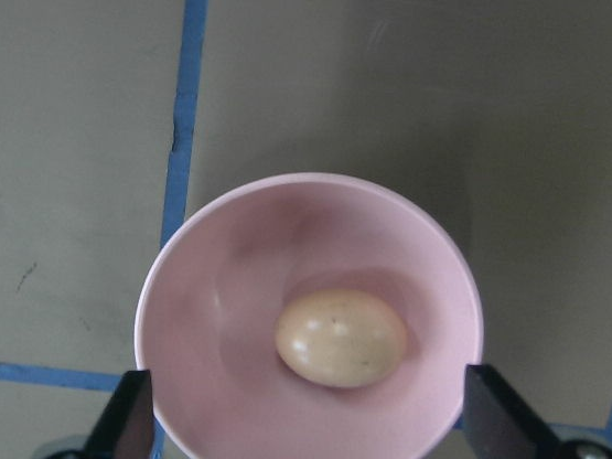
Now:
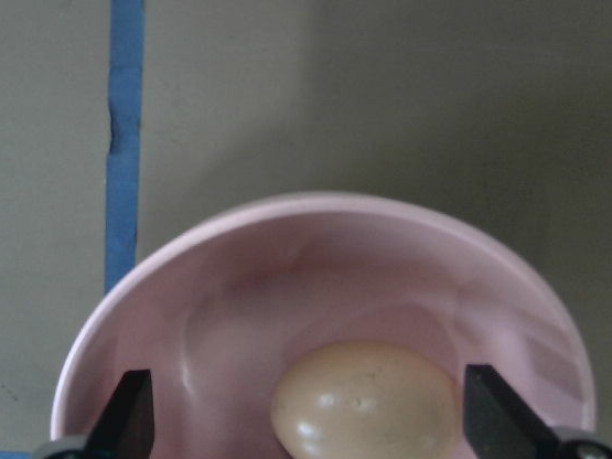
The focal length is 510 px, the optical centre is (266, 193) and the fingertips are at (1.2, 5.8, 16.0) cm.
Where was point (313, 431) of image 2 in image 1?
[303, 346]
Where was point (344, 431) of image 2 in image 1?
[325, 347]
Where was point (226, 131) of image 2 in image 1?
[251, 140]
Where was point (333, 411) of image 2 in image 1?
[317, 331]
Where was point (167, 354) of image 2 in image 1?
[206, 289]
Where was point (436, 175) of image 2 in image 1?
[394, 176]
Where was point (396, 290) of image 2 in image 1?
[365, 255]
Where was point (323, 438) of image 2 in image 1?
[310, 351]
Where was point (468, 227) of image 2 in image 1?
[409, 202]
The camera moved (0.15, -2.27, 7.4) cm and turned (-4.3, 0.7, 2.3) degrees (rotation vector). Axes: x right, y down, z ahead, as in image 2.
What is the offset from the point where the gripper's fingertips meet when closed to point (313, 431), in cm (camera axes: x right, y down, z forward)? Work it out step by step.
In image 1: (303, 346)
Lens distortion: small
With the camera's turn undone = (303, 346) rotated by (4.3, -0.7, -2.3) degrees = (301, 304)
Disparity in y = 304 - 431 = -127 px
Pixels from centre = 304 - 193 = 111 px
Depth = (focal length · move down - pixels from centre · move ahead) / disparity = (510 · (-2.27) - 111 · 7.4) / (-127) = (-1157.7 - 821.4) / (-127) = -1979.1 / (-127) = 15.6 cm
Right of the camera = (x - centre x) · depth / focal length = (313 - 266) · 15.6 / 510 = 1.4 cm
Down from the camera = (y - centre y) · depth / focal length = (431 - 193) · 15.6 / 510 = 7.3 cm
From the fingertips = (right, down, depth) - fingertips = (1.4, 7.3, 15.6) - (1.2, 5.8, 16.0) = (0.2, 1.5, -0.4) cm
Between the fingers? maybe
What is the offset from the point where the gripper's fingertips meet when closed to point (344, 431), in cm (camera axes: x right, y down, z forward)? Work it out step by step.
In image 1: (325, 347)
Lens distortion: small
With the camera's turn undone = (325, 347) rotated by (4.3, -0.7, -2.3) degrees = (323, 304)
Disparity in y = 304 - 431 = -127 px
Pixels from centre = 304 - 193 = 111 px
Depth = (focal length · move down - pixels from centre · move ahead) / disparity = (510 · (-2.27) - 111 · 7.4) / (-127) = (-1157.7 - 821.4) / (-127) = -1979.1 / (-127) = 15.6 cm
Right of the camera = (x - centre x) · depth / focal length = (344 - 266) · 15.6 / 510 = 2.4 cm
Down from the camera = (y - centre y) · depth / focal length = (431 - 193) · 15.6 / 510 = 7.3 cm
From the fingertips = (right, down, depth) - fingertips = (2.4, 7.3, 15.6) - (1.2, 5.8, 16.0) = (1.2, 1.5, -0.4) cm
Between the fingers? maybe
